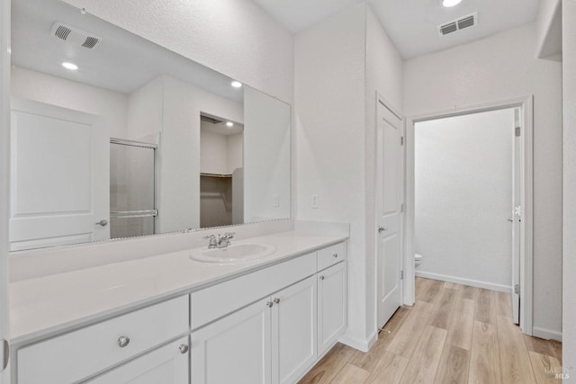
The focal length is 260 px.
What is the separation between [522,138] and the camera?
7.46ft

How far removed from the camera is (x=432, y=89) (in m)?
2.68

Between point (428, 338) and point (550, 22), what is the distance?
2411mm

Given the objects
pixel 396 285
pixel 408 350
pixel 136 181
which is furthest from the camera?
pixel 396 285

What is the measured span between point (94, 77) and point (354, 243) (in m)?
1.89

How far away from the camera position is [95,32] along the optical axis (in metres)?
1.24

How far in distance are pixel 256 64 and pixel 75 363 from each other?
6.57ft

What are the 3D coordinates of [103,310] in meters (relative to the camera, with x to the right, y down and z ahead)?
(-0.54, 0.35, 0.78)

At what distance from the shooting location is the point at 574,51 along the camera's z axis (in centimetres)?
116

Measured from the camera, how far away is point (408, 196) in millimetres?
2828

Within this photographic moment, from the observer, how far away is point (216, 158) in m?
1.82

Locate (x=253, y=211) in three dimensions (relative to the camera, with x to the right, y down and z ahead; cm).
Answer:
(-27, 16, 208)

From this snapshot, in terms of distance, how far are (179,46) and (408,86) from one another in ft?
7.63

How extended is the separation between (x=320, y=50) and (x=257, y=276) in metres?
1.92

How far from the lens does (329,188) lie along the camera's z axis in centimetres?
219

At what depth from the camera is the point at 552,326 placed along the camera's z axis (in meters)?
2.12

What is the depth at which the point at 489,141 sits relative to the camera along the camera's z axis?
325 cm

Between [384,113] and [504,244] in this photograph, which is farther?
[504,244]

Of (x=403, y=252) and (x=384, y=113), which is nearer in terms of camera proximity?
(x=384, y=113)

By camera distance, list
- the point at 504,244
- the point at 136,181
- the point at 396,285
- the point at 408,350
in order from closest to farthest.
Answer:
the point at 136,181
the point at 408,350
the point at 396,285
the point at 504,244

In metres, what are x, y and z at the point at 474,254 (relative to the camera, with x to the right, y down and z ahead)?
(2.35, 0.79, 3.33)

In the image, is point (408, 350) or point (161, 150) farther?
point (408, 350)

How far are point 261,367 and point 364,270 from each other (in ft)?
3.41
